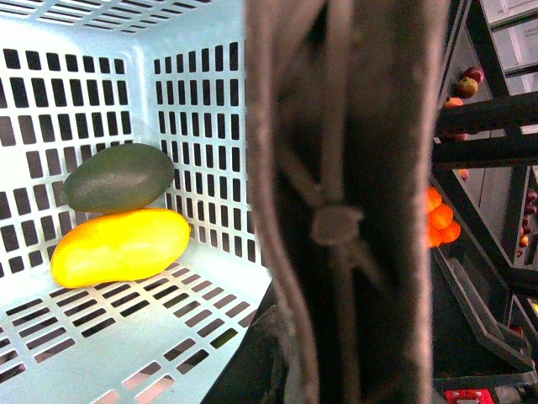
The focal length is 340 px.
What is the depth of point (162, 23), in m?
0.27
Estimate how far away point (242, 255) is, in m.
0.32
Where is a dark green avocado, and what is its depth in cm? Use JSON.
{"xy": [118, 177], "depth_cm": 28.4}
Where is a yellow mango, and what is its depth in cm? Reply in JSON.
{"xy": [122, 246], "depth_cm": 28.8}
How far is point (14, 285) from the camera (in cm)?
27.8
